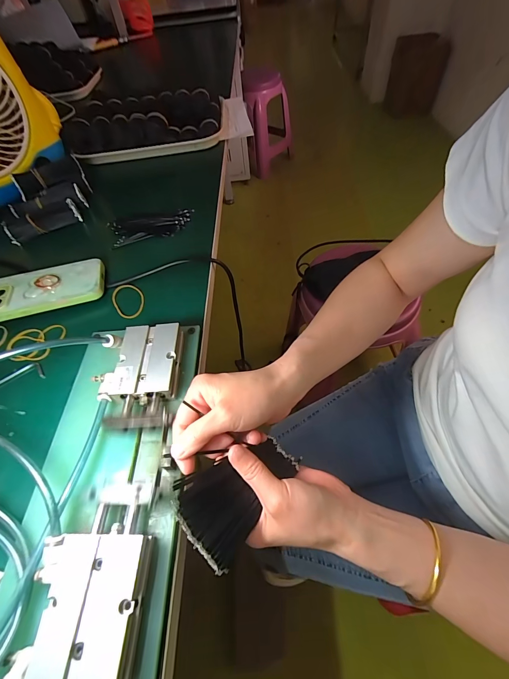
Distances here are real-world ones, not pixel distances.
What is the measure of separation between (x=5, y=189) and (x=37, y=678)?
0.612 m

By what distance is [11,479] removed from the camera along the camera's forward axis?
0.850 ft

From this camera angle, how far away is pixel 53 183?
0.492 metres

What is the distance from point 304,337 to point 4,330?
35.4 centimetres

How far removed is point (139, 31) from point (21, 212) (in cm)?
121.4

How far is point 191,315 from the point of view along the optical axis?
1.330ft

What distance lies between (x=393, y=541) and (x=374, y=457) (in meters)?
0.231

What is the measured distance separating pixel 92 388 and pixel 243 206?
1893 mm

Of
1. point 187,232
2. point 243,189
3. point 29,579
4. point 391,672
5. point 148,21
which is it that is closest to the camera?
point 29,579

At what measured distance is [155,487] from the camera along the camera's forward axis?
220mm

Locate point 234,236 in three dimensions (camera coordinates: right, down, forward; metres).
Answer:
(-0.127, -0.653, 1.936)

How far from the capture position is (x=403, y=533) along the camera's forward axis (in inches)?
9.09

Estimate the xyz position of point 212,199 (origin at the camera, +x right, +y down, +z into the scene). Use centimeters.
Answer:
(-9.1, -30.3, 65.9)

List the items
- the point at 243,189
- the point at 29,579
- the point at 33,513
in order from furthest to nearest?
1. the point at 243,189
2. the point at 33,513
3. the point at 29,579

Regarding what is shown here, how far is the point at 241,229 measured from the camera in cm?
201.7

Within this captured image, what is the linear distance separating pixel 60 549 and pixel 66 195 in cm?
48.8

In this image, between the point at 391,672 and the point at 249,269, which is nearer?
the point at 391,672

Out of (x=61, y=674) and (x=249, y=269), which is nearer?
(x=61, y=674)

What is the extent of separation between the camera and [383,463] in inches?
17.72

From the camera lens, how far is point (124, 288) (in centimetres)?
37.9

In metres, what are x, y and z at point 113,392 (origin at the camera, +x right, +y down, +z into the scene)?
(-0.123, 0.047, 0.266)

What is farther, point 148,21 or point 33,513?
point 148,21

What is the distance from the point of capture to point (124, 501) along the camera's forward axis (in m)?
0.220
